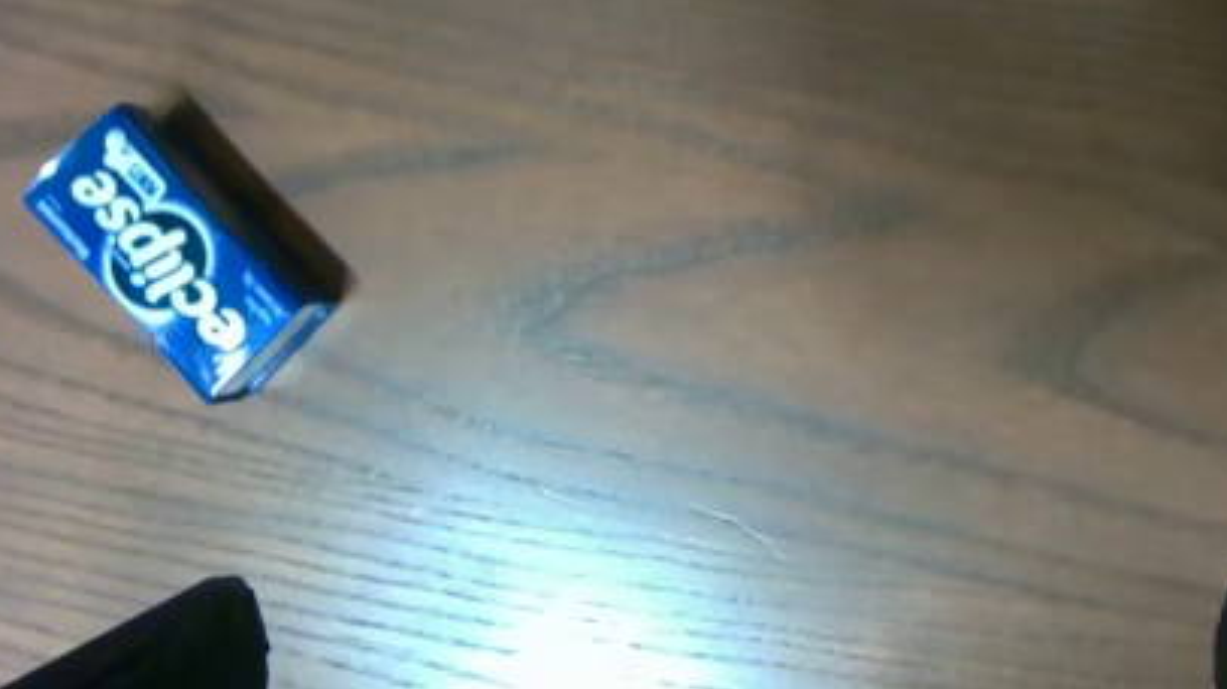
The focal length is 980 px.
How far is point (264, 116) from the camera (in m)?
0.277
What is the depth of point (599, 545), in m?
0.265
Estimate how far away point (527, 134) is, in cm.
27.2
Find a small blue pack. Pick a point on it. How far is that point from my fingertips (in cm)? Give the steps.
Where the fingertips would meet: pixel (726, 651), depth ≈ 9.5 cm
Small blue pack: pixel (231, 300), depth ≈ 25.1 cm
Forward = object depth - fingertip depth = 25.1 - 9.5 = 15.6 cm
Right of the fingertips ≈ -12.7 cm
Down from the fingertips ≈ -3.2 cm
Total distance = √(forward² + right² + down²) = √(15.6² + (-12.7)² + (-3.2)²) = 20.4 cm
